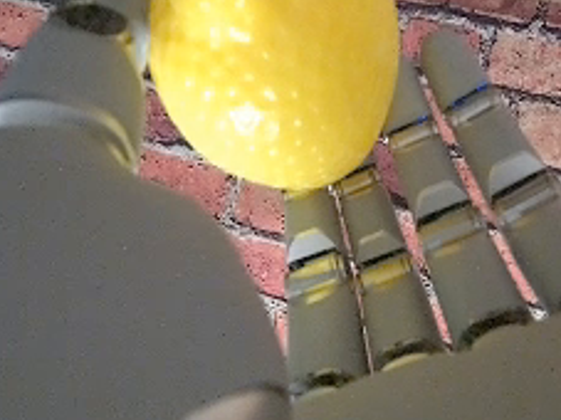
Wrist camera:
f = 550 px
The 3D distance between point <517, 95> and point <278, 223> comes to 30.2 centimetres.
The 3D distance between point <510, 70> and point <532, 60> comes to 2.5 centimetres.
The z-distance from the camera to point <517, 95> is 58.3 centimetres.
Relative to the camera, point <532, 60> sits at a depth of 58.1 centimetres.
